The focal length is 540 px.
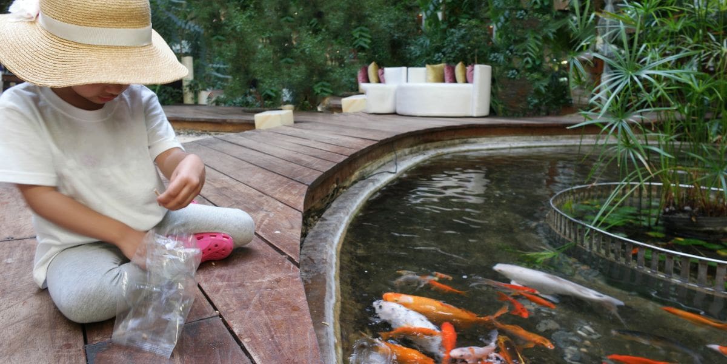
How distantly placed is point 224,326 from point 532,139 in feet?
18.2

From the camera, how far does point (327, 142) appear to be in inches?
150

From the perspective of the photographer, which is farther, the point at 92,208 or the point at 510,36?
the point at 510,36

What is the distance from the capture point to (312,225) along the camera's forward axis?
2.55m

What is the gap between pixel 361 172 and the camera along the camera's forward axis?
12.3 feet

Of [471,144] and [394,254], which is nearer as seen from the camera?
[394,254]

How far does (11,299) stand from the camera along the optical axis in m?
1.19

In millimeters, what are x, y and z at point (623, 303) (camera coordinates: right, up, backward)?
(894, -418, -1854)

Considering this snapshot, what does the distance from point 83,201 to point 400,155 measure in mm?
3569

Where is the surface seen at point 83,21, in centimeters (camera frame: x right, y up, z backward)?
(-55, 32, -106)

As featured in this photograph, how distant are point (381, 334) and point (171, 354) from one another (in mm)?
716

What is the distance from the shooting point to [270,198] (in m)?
2.20

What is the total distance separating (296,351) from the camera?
101 centimetres

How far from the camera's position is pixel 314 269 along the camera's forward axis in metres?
1.92

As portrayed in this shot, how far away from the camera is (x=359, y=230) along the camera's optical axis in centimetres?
261

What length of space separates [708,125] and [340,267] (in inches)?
69.3

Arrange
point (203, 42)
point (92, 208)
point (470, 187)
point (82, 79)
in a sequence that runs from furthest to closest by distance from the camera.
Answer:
1. point (203, 42)
2. point (470, 187)
3. point (92, 208)
4. point (82, 79)

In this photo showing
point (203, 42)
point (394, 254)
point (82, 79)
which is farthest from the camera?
point (203, 42)

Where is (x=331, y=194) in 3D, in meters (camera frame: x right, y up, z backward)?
(-0.18, -0.07, -3.03)

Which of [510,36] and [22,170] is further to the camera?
[510,36]

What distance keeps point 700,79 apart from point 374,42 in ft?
26.9

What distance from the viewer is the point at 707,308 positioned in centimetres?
185

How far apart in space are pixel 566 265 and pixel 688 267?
1.42 feet
